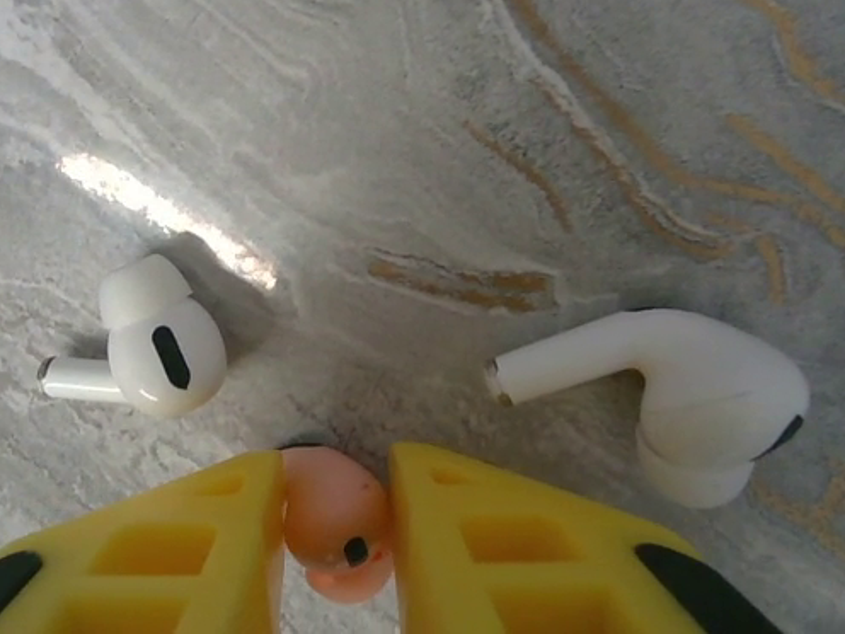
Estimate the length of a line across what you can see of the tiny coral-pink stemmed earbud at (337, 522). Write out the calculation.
True size: about 2.2 cm
Edges: (336, 450), (339, 601)
Size in pixels = sqrt((339 - 336)^2 + (601 - 450)^2) = 151 px
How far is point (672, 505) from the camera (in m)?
0.087
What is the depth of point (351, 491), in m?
0.086
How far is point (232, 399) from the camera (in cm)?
10.1
